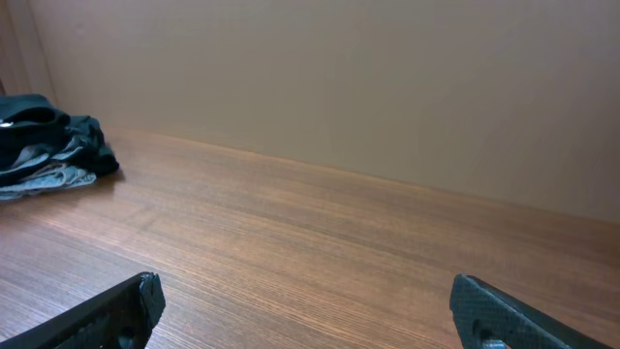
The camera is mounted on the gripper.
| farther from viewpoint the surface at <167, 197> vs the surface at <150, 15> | The surface at <150, 15>. |
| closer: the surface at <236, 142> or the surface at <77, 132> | The surface at <77, 132>. |
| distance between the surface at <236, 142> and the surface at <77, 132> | 29.9 centimeters. |
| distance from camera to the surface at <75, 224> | 43.2 centimeters. |
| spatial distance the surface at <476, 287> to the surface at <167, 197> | 50.7 centimeters. |
